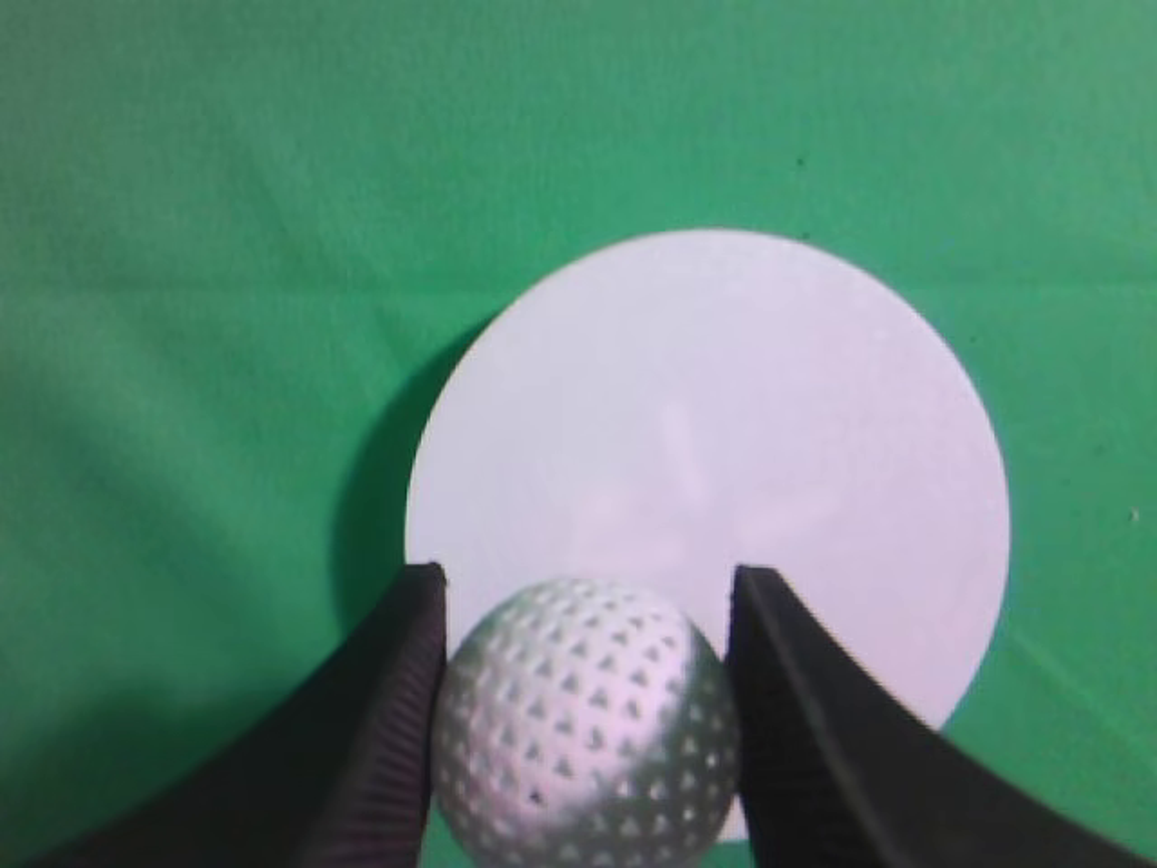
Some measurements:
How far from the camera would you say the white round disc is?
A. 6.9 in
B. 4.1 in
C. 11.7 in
A.
